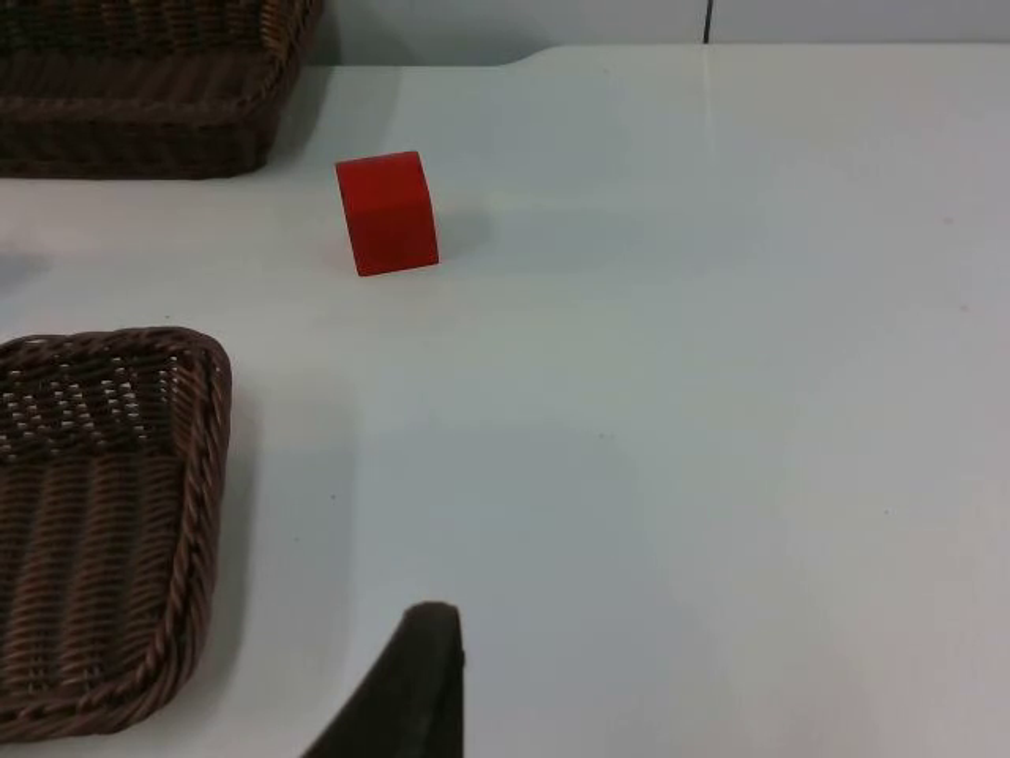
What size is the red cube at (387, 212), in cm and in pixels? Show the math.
True size ≈ 6.5 cm
Edge pixels: (377, 156), (399, 270)
Size in pixels = √((399 − 377)² + (270 − 156)²) = 116 px
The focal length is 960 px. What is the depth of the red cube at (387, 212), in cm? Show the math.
Depth = focal length × true size / size in pixels = 960 × 6.5 / 116 = 53.8 cm
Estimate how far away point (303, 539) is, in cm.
45.2
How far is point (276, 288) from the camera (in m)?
0.565
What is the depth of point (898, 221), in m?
0.578
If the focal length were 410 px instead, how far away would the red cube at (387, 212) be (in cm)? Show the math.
Depth = focal length × true size / size in pixels = 410 × 6.5 / 116 = 23.0 cm
